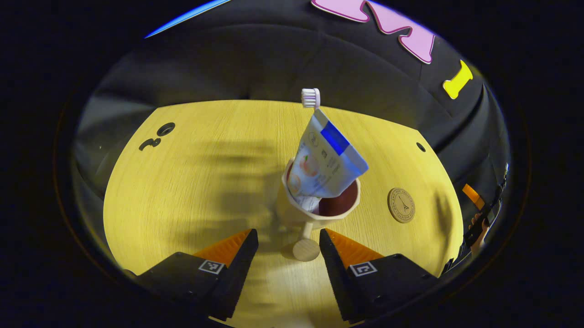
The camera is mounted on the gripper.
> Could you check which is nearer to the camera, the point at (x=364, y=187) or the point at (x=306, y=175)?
The point at (x=306, y=175).
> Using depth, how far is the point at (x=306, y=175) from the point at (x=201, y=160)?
8.2 inches.
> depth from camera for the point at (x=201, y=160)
8.7 inches.
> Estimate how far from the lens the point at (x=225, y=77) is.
9.9 inches.
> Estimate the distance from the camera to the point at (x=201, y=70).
8.4 inches.
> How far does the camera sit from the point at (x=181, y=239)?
5.4 inches.
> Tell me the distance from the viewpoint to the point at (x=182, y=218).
6.1 inches.
